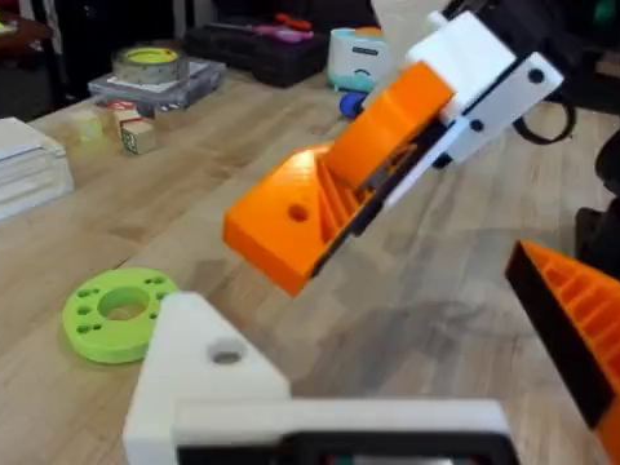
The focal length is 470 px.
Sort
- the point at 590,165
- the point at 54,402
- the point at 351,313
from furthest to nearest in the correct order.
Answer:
the point at 590,165
the point at 351,313
the point at 54,402

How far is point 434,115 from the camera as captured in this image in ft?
0.66

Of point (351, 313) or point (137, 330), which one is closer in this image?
point (137, 330)

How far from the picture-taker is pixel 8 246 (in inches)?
16.81

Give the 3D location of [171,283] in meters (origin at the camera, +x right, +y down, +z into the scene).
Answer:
(-0.113, 0.042, 0.379)

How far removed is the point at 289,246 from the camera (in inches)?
6.73

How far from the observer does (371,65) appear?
78.0 cm

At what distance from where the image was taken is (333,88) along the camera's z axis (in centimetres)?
83.7

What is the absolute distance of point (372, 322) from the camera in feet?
1.28

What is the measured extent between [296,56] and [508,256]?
0.50 metres

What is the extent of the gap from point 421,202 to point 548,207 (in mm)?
154

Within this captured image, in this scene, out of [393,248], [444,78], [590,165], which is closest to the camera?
[444,78]

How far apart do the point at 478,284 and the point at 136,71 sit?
1.800ft

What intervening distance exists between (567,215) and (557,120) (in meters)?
0.32

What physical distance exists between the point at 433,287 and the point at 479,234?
0.369 feet

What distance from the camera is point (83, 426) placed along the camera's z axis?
294mm

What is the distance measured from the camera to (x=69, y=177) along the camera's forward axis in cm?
49.6

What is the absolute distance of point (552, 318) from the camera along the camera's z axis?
147 mm

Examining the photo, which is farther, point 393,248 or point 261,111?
point 261,111

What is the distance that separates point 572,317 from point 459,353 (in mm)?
252

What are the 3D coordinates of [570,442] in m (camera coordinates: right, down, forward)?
(0.174, 0.140, 0.321)

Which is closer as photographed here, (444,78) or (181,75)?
(444,78)

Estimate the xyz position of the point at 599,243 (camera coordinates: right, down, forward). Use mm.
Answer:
(271, 10, 452)
